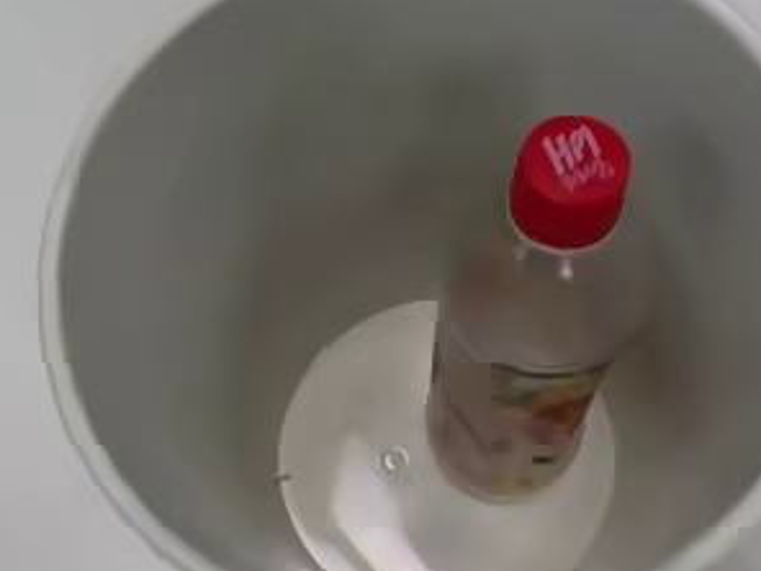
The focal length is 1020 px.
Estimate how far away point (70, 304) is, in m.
0.277
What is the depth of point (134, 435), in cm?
29.6
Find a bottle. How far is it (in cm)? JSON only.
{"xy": [523, 338], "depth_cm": 30.2}
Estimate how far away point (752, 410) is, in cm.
28.0
